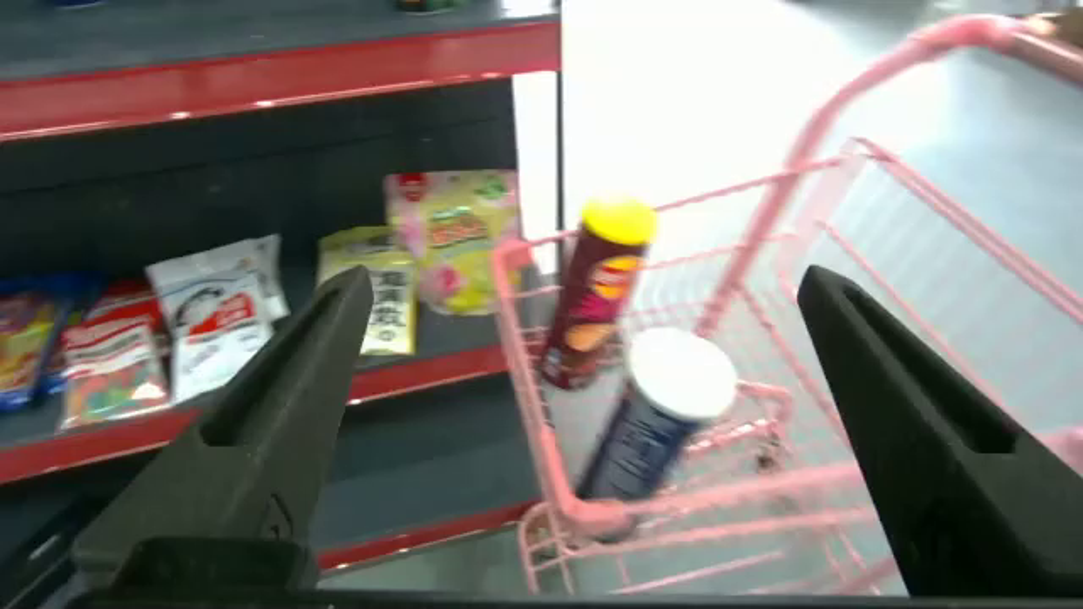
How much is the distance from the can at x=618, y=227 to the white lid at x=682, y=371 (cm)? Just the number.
16.7
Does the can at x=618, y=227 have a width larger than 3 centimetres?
yes
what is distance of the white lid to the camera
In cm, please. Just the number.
32.0
